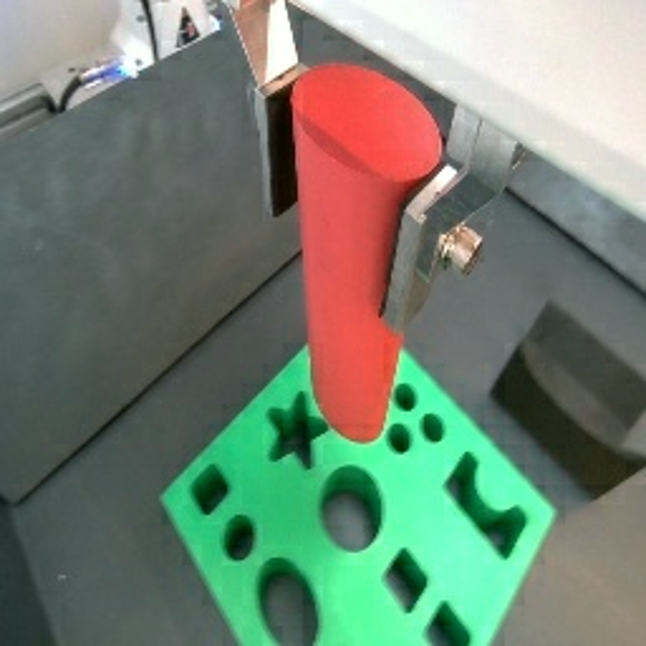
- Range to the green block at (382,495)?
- Roughly 32.5 centimetres from the viewpoint.
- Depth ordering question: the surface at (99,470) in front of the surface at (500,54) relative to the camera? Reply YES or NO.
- NO
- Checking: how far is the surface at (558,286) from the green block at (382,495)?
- It's about 32.9 centimetres.
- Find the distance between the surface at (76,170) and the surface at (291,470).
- They're about 28.6 centimetres apart.
